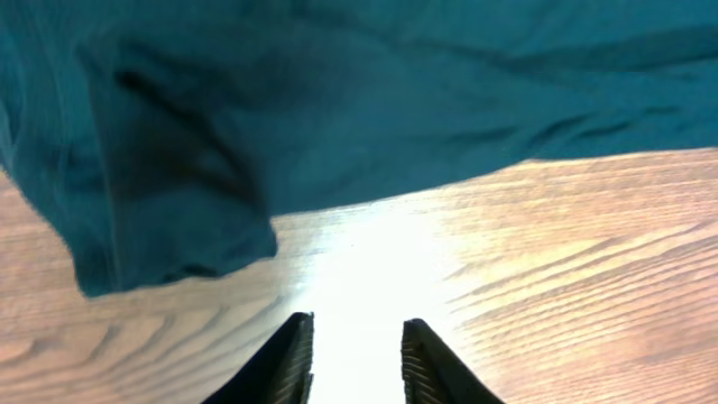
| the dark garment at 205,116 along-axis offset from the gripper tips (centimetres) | 11 |
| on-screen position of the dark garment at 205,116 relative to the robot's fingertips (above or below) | above |
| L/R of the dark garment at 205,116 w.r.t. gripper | left |
